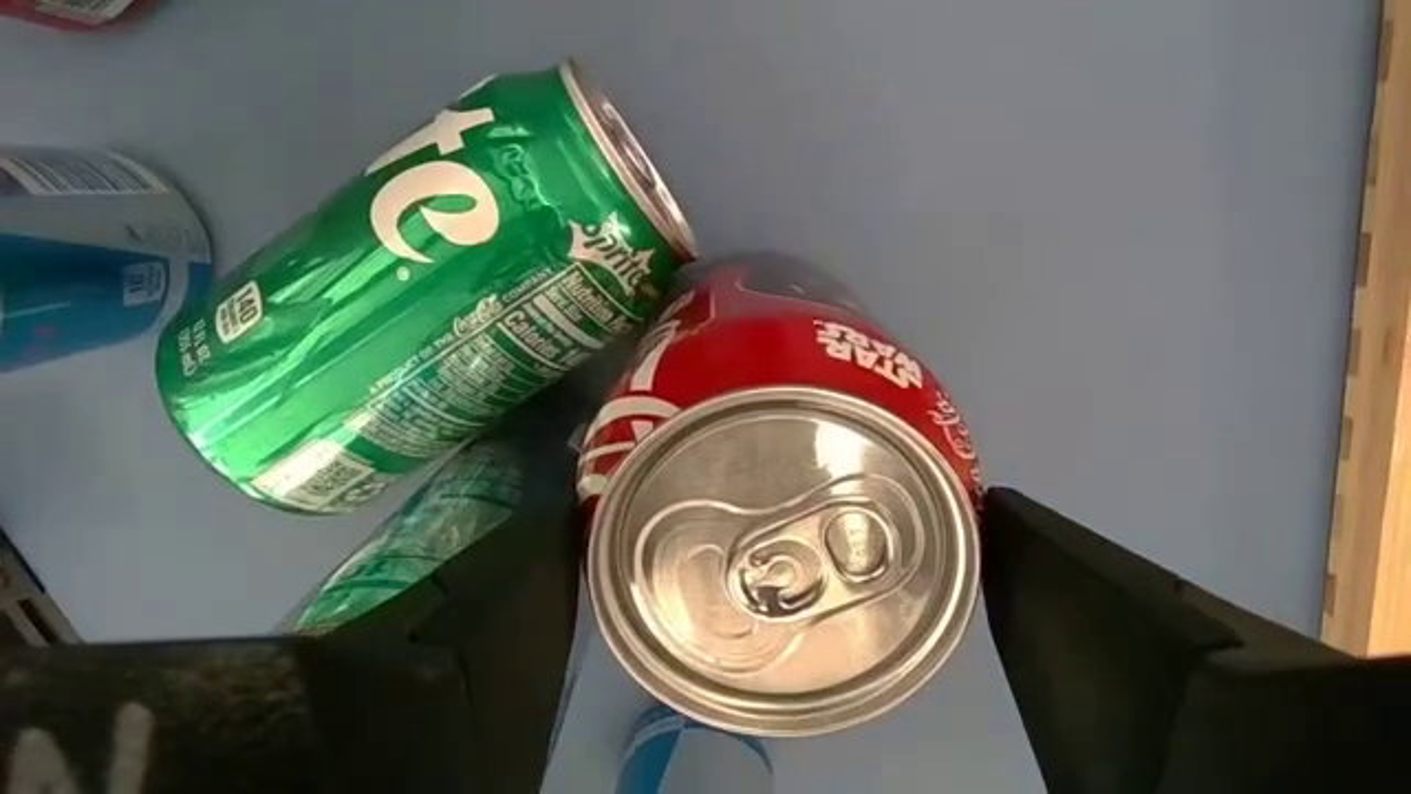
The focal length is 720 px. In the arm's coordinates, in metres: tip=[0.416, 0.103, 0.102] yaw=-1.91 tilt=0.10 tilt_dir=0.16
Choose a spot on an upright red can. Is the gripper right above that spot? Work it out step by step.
Upright red can: pixel (783, 541)
Where the gripper would land: (779, 523)
Offset right in the picture ≈ 0.000 m
Offset up in the picture ≈ 0.004 m
Picture right, in the arm's axes = (cos(yaw), sin(yaw)) = (cos(-1.91), sin(-1.91)) = (-0.333, -0.943)
Picture up, in the arm's axes = (-sin(yaw), cos(yaw)) = (0.943, -0.333)
Move = offset right * picture right + offset up * picture up = 0.000 * (-0.333, -0.943) + 0.004 * (0.943, -0.333) = (0.004, -0.001) m
Target = tip + move = (0.416, 0.103) + (0.004, -0.001) = (0.420, 0.102) m
Distance to move = sqrt(0.004^2 + (-0.001)^2) = 0.004 m
Lined up (within 0.02 m)? 0.004 < 0.02, so yes
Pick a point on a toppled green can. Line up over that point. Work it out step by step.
Toppled green can: pixel (408, 290)
Where the gripper would land: (779, 523)
Offset right in the picture ≈ -0.066 m
Offset up in the picture ≈ 0.032 m
Picture right, in the arm's axes = (cos(yaw), sin(yaw)) = (cos(-1.91), sin(-1.91)) = (-0.333, -0.943)
Picture up, in the arm's axes = (-sin(yaw), cos(yaw)) = (0.943, -0.333)
Move = offset right * picture right + offset up * picture up = -0.066 * (-0.333, -0.943) + 0.032 * (0.943, -0.333) = (0.052, 0.052) m
Target = tip + move = (0.416, 0.103) + (0.052, 0.052) = (0.468, 0.155) m
Distance to move = sqrt(0.052^2 + 0.052^2) = 0.074 m
Lined up before moving (within 0.02 m)? 0.074 >= 0.02, so no
